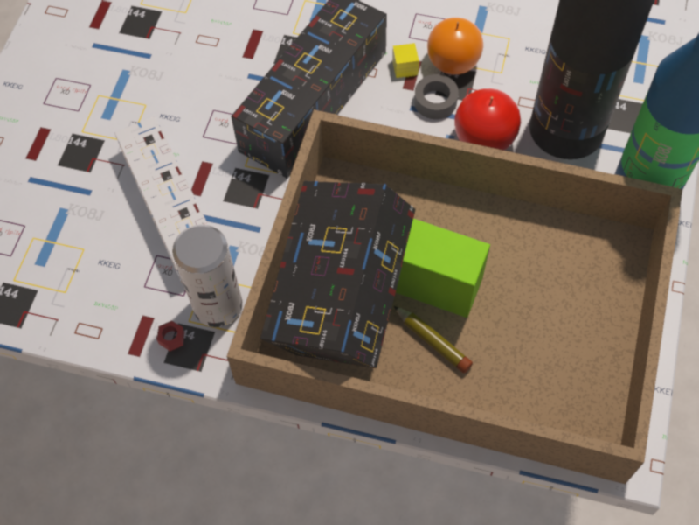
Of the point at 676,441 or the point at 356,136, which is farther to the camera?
the point at 676,441

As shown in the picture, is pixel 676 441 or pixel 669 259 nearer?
pixel 669 259

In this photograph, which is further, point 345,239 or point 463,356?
point 463,356

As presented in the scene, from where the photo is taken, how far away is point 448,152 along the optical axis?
3.506 feet

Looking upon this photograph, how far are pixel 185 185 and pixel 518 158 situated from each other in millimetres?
361

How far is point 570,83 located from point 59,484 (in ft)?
3.812

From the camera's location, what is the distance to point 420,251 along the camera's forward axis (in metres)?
0.995

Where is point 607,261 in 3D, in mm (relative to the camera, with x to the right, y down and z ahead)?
(280, -1, 1074)

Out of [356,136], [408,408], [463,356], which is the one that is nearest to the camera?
[408,408]

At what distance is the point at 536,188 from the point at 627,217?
104 mm

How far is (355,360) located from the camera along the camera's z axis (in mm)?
940

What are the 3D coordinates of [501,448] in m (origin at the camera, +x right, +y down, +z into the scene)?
(0.148, 0.182, 0.971)

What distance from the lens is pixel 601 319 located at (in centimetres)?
104.3

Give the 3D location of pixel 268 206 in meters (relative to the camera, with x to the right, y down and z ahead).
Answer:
(-0.091, -0.062, 1.117)

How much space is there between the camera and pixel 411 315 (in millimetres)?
1032

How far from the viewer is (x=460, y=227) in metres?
1.097

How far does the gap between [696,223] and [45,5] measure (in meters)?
1.289

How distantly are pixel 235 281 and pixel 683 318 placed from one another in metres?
1.127

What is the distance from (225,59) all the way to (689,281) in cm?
107.9

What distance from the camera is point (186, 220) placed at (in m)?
1.066

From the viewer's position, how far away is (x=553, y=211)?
110.4 centimetres

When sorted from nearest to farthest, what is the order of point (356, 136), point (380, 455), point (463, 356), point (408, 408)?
1. point (408, 408)
2. point (463, 356)
3. point (356, 136)
4. point (380, 455)

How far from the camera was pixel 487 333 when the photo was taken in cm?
103.8
